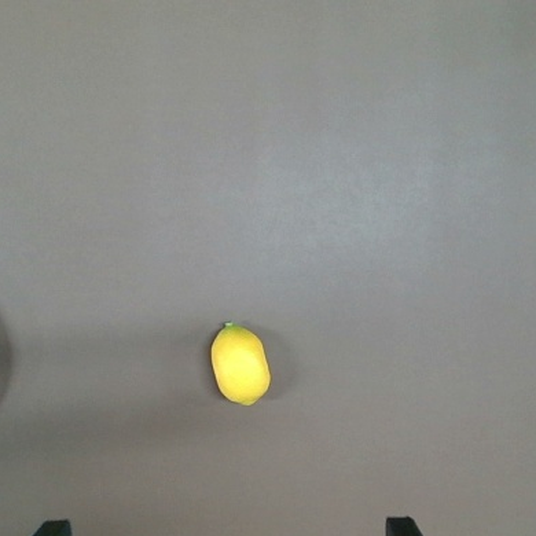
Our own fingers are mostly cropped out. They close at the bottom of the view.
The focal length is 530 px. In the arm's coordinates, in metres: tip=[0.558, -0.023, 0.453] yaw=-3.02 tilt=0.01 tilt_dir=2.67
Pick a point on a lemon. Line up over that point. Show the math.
Lemon: at (239, 363)
Where the gripper would land: (248, 342)
Offset right in the image ≈ -0.010 m
Offset up in the image ≈ -0.022 m
Image right, in the arm's axes = (cos(yaw), sin(yaw)) = (cos(-3.02), sin(-3.02)) = (-0.993, -0.121)
Image up, in the arm's axes = (-sin(yaw), cos(yaw)) = (0.121, -0.993)
Move = offset right × image right + offset up × image up = -0.010 × (-0.993, -0.121) + (-0.022) × (0.121, -0.993) = (0.007, 0.023) m
New position = tip + move = (0.558, -0.023) + (0.007, 0.023) = (0.565, 0.000) m
Distance to move = √(0.007² + 0.023²) = 0.024 m
Lined up already (within 0.02 m)? 0.024 ≥ 0.02, so no
